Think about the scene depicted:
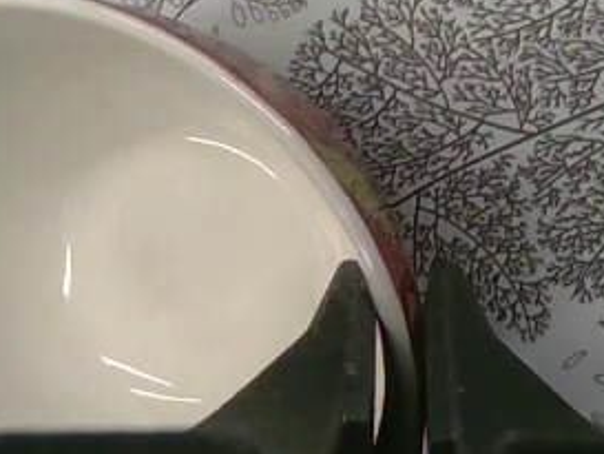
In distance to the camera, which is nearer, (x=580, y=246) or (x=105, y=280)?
(x=580, y=246)

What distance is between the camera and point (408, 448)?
0.116 meters

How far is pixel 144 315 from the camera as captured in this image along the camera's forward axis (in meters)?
0.193

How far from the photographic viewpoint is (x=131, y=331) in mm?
194

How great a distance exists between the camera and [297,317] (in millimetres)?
184

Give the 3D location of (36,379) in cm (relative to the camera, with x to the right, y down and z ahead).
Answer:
(-5.4, 3.1, 18.9)

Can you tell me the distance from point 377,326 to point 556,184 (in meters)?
0.072

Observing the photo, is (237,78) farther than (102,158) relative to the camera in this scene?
No

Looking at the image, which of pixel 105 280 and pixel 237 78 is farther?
pixel 105 280

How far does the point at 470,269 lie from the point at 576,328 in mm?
25

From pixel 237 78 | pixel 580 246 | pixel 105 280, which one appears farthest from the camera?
pixel 105 280

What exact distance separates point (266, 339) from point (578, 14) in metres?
0.092

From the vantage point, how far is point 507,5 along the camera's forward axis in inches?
6.42

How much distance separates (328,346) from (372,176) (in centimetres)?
8.3

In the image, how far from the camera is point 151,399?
0.195 m

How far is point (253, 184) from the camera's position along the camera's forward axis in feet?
0.589

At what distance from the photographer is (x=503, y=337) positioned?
182 mm

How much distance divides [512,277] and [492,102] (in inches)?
1.45

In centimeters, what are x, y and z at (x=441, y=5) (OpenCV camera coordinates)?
(2.8, -4.4, 16.8)

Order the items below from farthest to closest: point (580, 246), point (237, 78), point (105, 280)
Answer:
point (105, 280)
point (580, 246)
point (237, 78)

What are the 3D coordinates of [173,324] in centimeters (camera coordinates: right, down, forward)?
(-2.7, 2.0, 19.2)

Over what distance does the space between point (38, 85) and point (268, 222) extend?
0.168ft

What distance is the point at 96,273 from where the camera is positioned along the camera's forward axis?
0.193 m
